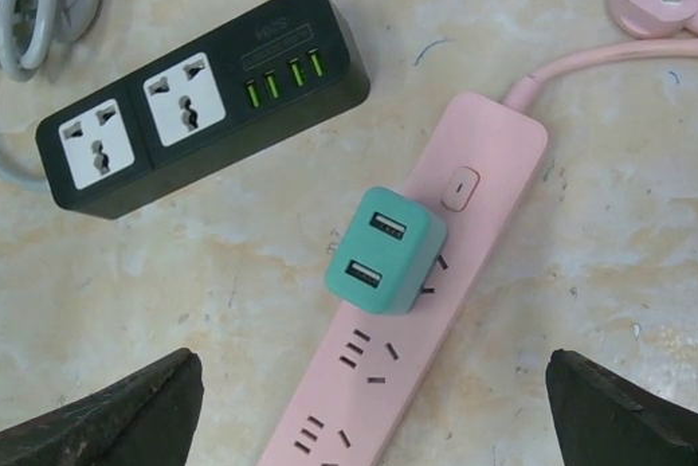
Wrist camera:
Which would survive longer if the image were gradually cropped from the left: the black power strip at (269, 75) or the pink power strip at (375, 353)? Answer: the pink power strip
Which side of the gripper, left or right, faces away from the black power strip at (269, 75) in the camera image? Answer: right
